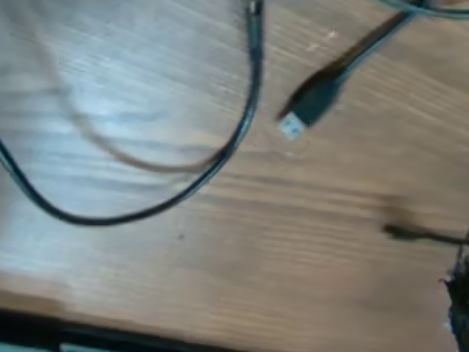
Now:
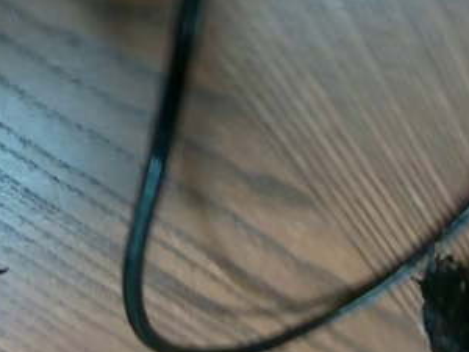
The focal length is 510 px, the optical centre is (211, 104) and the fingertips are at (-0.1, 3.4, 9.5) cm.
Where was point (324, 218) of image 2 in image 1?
[174, 120]
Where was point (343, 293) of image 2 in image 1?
[218, 153]
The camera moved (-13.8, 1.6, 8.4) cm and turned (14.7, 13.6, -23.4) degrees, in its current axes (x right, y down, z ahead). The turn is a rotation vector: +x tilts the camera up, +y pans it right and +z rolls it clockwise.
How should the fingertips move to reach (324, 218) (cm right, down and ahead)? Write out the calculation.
Match in image 1: (174, 120)
Lens distortion: small
Without the rotation = (174, 120) rotated by (-14.7, -13.6, 23.4) degrees = (15, 212)
Disparity in x = 15 − 324 = -309 px
Pixels from centre = 15 − 211 = -196 px
Depth = (focal length × move right − pixels from centre × move ahead) / disparity = (510 × (-13.8) − (-196) × 8.4) / (-309) = (-7038 − (-1646.4)) / (-309) = -5391.6 / (-309) = 17.4 cm
Right of the camera = (x − centre x) × depth / focal length = (324 − 211) × 17.4 / 510 = 3.9 cm
Down from the camera = (y − centre y) × depth / focal length = (218 − 104) × 17.4 / 510 = 3.9 cm
From the fingertips = (right, down, depth) − fingertips = (3.9, 3.9, 17.4) − (-0.1, 3.4, 9.5) = (4.0, 0.5, 7.9) cm
Between the fingers? no
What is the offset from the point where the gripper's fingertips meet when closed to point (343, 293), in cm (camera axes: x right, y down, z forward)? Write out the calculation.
Match in image 1: (218, 153)
Lens distortion: small
Without the rotation = (218, 153) rotated by (-14.7, -13.6, 23.4) degrees = (44, 265)
Disparity in x = 44 − 343 = -299 px
Pixels from centre = 44 − 211 = -167 px
Depth = (focal length × move right − pixels from centre × move ahead) / disparity = (510 × (-13.8) − (-167) × 8.4) / (-299) = (-7038 − (-1402.8)) / (-299) = -5635.2 / (-299) = 18.8 cm
Right of the camera = (x − centre x) × depth / focal length = (343 − 211) × 18.8 / 510 = 4.9 cm
Down from the camera = (y − centre y) × depth / focal length = (293 − 104) × 18.8 / 510 = 7.0 cm
From the fingertips = (right, down, depth) − fingertips = (4.9, 7.0, 18.8) − (-0.1, 3.4, 9.5) = (5.0, 3.6, 9.3) cm
Between the fingers? no
